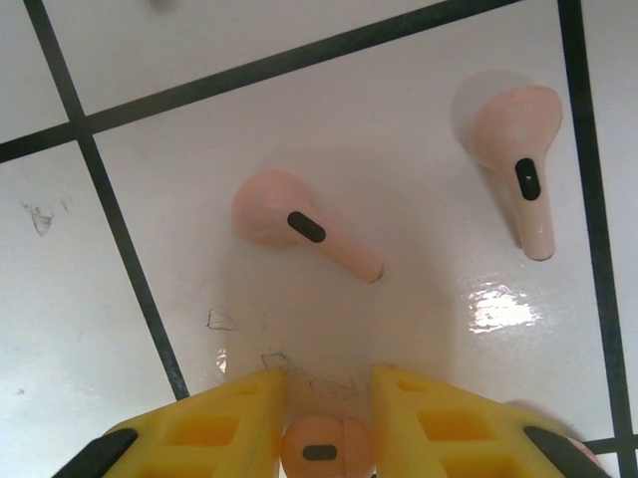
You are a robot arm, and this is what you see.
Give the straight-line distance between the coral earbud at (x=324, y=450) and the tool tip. Around 0.014 meters.
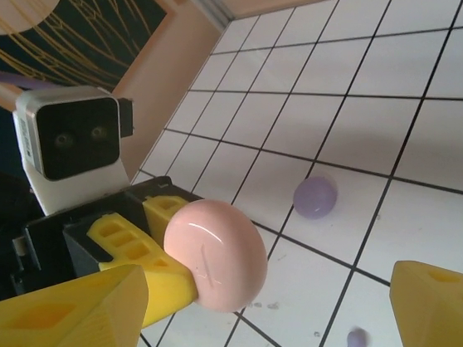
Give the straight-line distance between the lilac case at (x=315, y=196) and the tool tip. Around 0.272 meters.
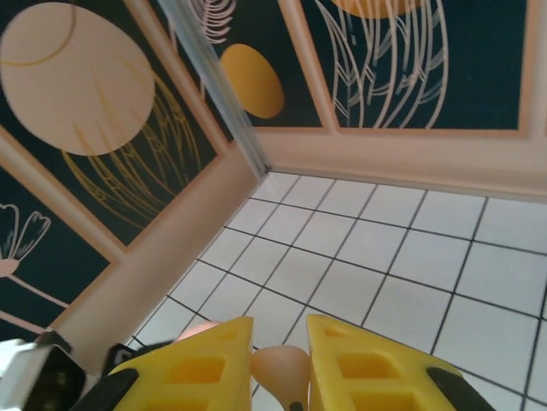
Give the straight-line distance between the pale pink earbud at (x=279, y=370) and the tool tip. Around 0.009 meters.
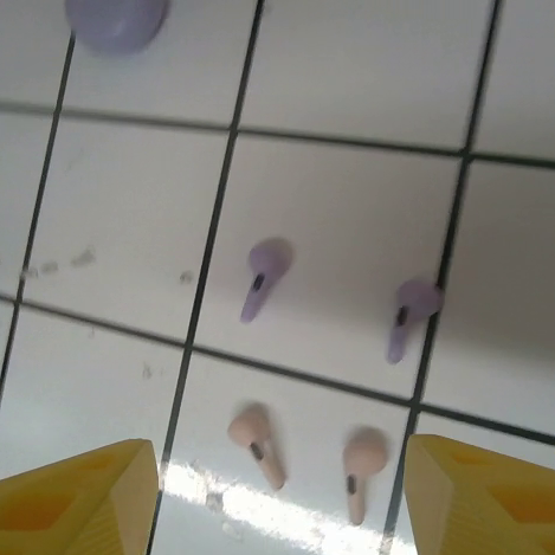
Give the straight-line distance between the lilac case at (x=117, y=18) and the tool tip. Around 0.210 meters.
